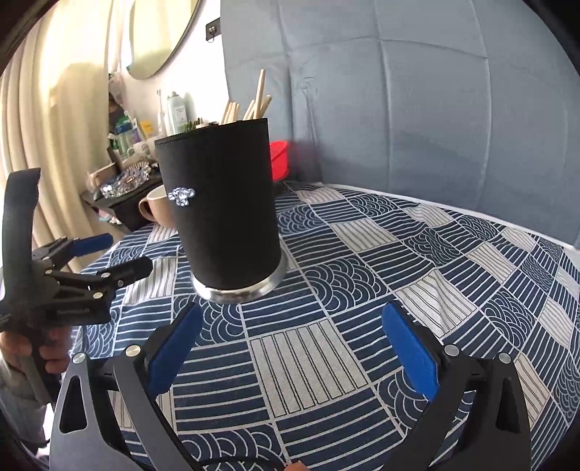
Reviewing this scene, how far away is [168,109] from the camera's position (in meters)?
0.51

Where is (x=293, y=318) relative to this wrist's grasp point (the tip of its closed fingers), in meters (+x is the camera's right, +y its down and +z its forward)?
(0.002, 0.033, 0.064)

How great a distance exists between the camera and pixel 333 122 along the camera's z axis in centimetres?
38.7

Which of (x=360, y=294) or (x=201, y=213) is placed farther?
(x=360, y=294)

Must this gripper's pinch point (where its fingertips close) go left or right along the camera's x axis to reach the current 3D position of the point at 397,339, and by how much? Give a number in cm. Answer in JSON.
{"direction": "right", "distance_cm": 4.6}

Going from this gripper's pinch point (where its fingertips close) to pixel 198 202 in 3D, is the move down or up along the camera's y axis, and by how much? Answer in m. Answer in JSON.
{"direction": "up", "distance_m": 0.066}

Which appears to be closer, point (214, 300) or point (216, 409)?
point (216, 409)

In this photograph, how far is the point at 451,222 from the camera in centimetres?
30.8

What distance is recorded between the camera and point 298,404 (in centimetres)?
12.5

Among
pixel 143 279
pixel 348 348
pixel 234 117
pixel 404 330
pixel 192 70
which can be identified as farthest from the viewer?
pixel 192 70

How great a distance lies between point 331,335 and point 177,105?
0.69m

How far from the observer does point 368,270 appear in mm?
238

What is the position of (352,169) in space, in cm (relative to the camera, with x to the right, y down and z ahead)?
(12.7, -14.4, 42.4)

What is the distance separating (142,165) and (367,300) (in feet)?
2.23

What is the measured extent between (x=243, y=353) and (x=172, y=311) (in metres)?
0.10

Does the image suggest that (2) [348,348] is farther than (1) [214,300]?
No

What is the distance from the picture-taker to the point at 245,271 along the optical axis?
20.7 centimetres

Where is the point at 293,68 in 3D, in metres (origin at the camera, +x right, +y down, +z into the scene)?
(0.008, -0.353, 0.358)

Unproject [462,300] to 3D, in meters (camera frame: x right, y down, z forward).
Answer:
(0.183, 0.063, 0.178)

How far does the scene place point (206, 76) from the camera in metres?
0.46

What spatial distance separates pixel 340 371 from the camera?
14.4cm

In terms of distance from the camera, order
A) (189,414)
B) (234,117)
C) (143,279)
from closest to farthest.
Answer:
(189,414) < (234,117) < (143,279)

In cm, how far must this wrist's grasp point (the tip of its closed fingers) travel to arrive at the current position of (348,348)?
7.5

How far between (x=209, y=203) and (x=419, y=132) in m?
0.36

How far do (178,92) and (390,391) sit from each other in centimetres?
82.5

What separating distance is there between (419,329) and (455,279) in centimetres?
19.2

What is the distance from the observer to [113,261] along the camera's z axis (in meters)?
0.29
